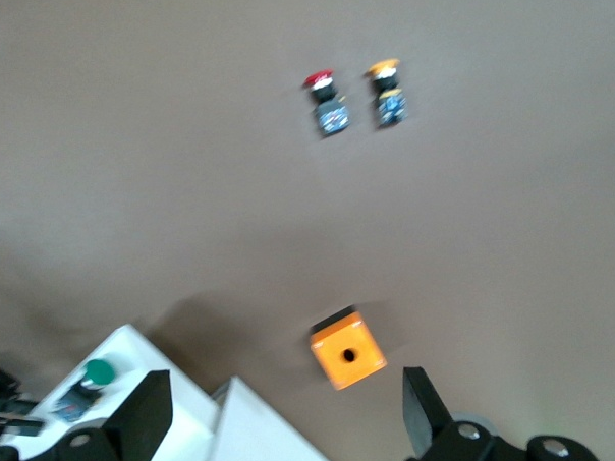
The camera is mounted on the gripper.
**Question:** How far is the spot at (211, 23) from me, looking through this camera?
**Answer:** 51.7 centimetres

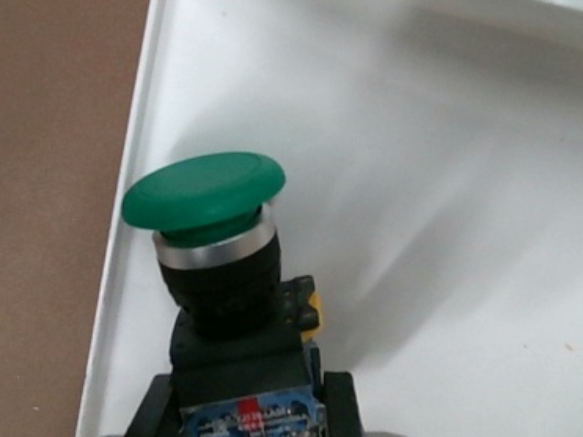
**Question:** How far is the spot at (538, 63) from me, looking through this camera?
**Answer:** 15.2 centimetres

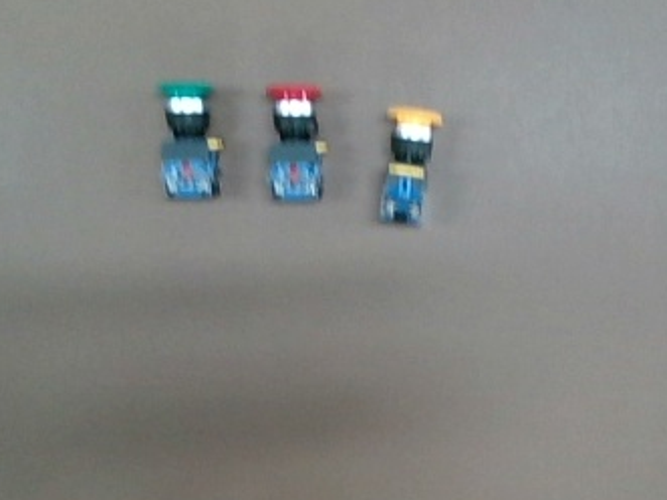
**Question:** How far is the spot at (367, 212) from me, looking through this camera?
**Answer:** 57.7 centimetres

